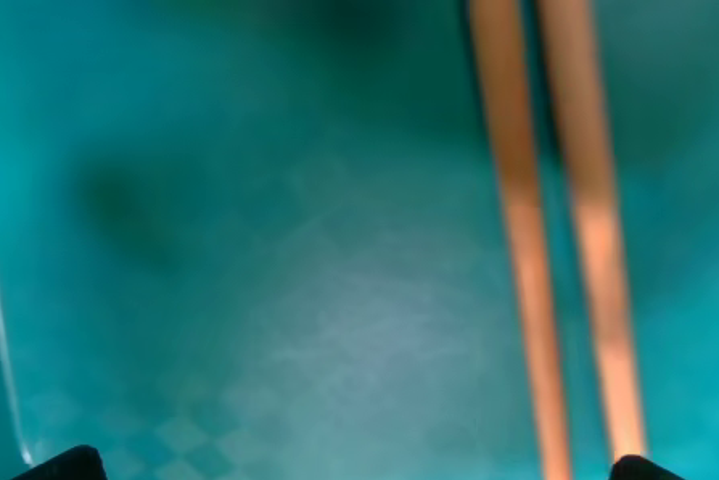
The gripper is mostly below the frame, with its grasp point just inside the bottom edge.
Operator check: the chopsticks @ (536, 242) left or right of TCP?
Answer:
Right.
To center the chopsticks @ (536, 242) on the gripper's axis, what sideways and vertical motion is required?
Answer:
37 mm right, 35 mm up.
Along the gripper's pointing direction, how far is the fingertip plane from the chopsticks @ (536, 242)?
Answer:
28 mm.
